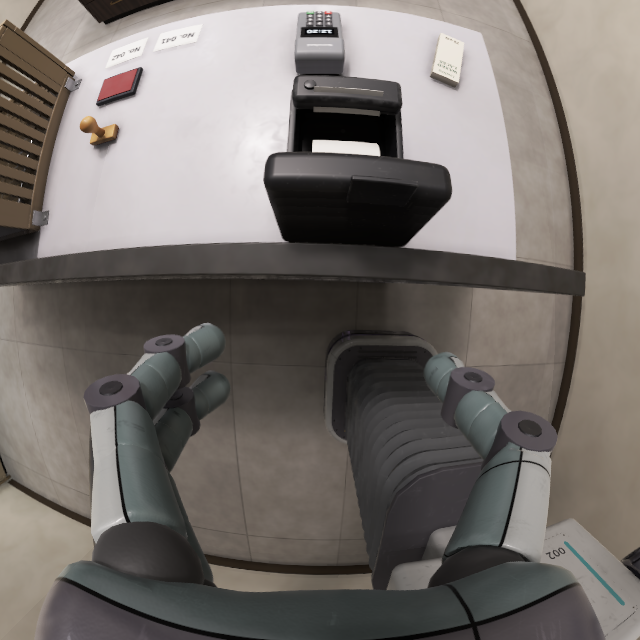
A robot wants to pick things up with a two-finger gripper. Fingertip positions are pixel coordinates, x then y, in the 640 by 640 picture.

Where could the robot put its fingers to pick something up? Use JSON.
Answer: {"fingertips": [[429, 52], [464, 67]]}

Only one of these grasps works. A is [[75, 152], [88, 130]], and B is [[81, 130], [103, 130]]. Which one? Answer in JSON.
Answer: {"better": "B", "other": "finger_hits_object"}

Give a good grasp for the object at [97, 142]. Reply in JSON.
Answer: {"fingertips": [[86, 139], [100, 118]]}

